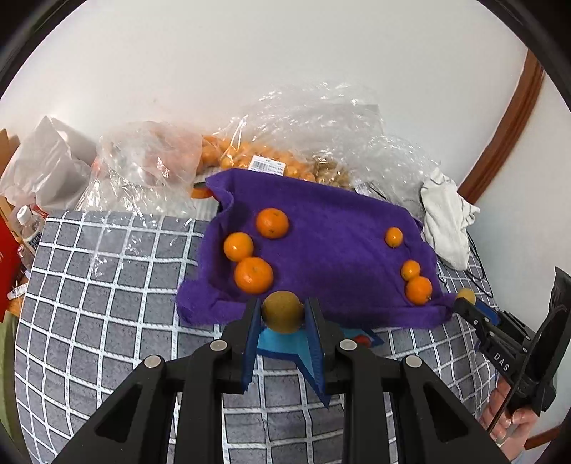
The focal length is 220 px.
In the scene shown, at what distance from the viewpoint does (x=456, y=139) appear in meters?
0.395

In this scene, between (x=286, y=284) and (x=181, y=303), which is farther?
(x=286, y=284)

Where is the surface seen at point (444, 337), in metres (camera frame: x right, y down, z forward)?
(0.257, 0.143, 0.253)

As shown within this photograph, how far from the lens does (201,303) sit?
0.174 metres

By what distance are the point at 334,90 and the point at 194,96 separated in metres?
0.262

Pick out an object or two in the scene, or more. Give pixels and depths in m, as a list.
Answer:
- brown-green round fruit (282, 311): 0.116 m
- purple cloth (321, 243): 0.300 m

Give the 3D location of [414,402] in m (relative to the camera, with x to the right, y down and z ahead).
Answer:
(0.039, 0.045, 0.043)

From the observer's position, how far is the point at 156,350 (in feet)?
0.553

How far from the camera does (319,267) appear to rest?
0.903 feet

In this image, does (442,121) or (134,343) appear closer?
(134,343)

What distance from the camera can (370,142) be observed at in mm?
372

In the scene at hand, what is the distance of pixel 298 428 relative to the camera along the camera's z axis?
15.5 cm

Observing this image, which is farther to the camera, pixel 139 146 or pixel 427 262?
pixel 427 262

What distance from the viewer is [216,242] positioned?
226 millimetres

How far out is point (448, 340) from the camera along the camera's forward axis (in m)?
0.251

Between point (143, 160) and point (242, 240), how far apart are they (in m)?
0.185

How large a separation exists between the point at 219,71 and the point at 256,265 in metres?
0.344

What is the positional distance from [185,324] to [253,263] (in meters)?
0.093
